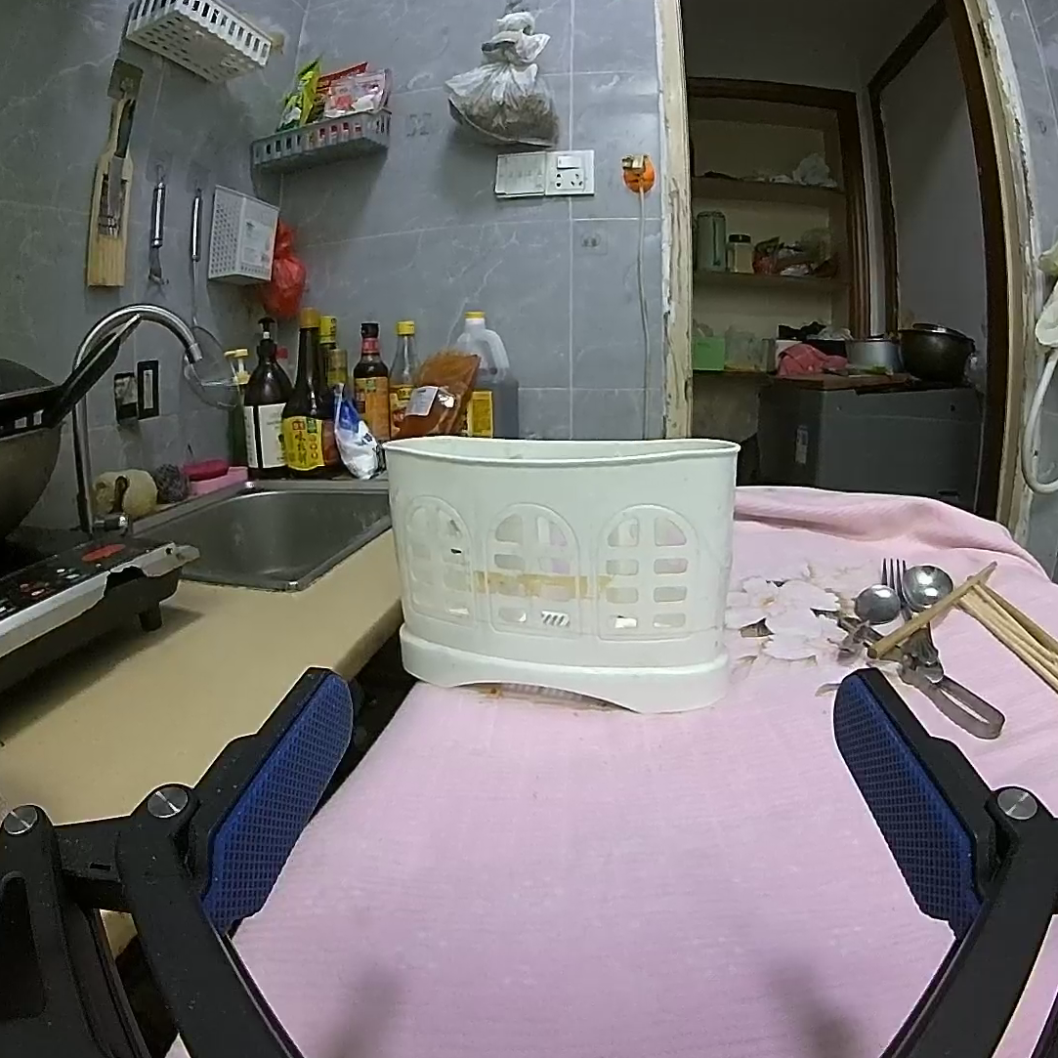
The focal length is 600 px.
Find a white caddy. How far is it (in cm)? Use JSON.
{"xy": [565, 569], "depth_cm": 27.9}
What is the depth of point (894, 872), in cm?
15.8
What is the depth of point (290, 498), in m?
0.81
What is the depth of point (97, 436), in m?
0.60
